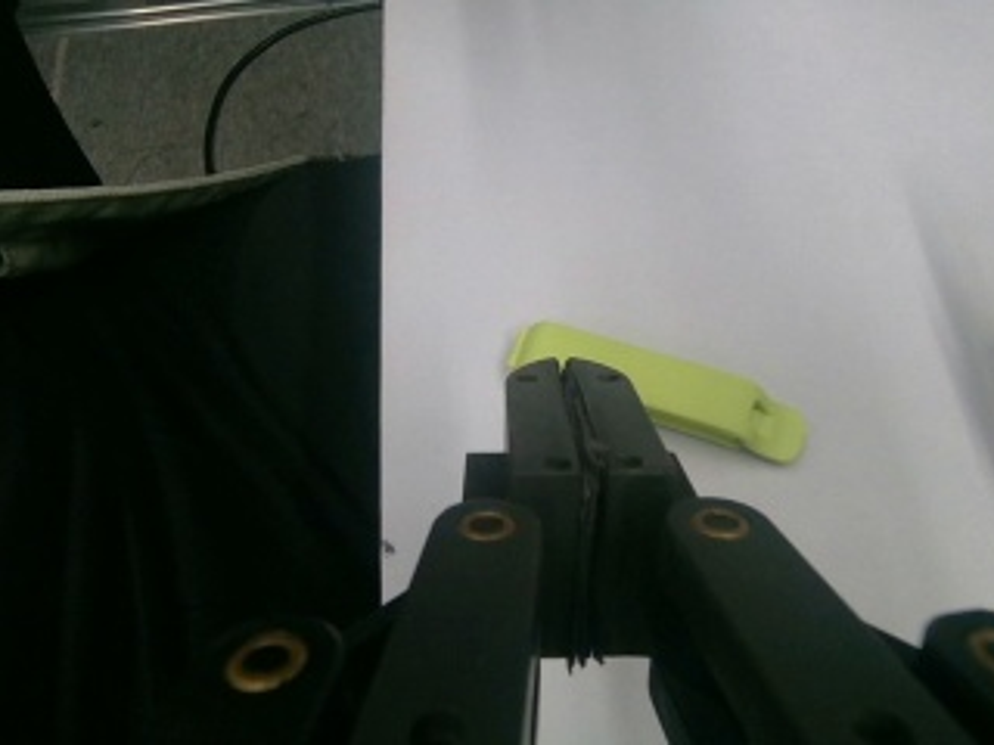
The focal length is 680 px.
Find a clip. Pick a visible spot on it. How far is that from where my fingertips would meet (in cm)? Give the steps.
Where the fingertips would meet: at (555, 411), depth ~ 11.2 cm
Clip: at (660, 392), depth ~ 14.8 cm
Ahead = object depth - fingertip depth = 14.8 - 11.2 = 3.6 cm
Right of the fingertips ~ 2.6 cm
Down from the fingertips ~ -0.2 cm
Straight-line distance = sqrt(ahead**2 + right**2 + down**2) = sqrt(3.6**2 + 2.6**2 + (-0.2)**2) = 4.4 cm
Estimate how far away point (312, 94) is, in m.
1.008
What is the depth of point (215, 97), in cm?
101.0
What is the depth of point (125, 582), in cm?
21.5
